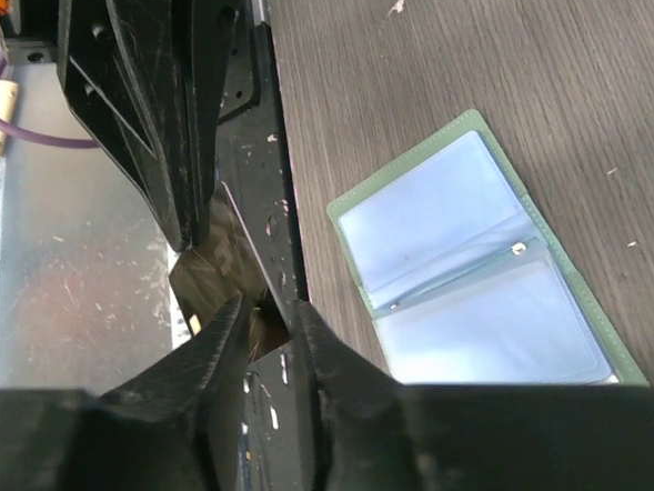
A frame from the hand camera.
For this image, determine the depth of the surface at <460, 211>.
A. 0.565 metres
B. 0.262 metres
B
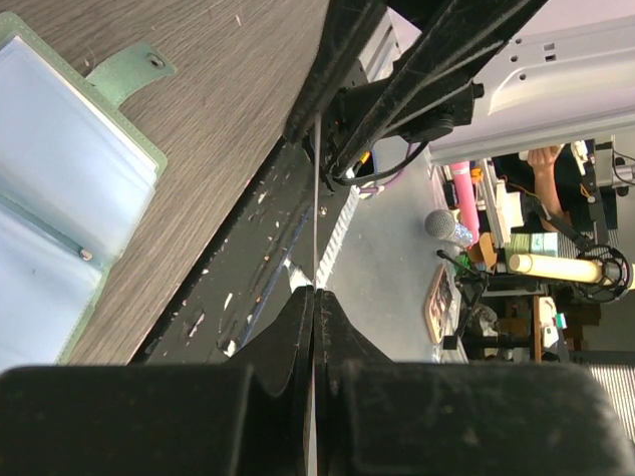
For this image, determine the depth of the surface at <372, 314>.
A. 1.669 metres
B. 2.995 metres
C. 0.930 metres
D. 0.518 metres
D
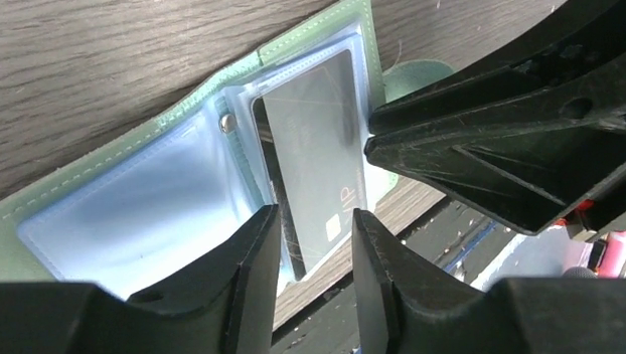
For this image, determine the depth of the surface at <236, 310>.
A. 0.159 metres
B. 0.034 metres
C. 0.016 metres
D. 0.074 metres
D
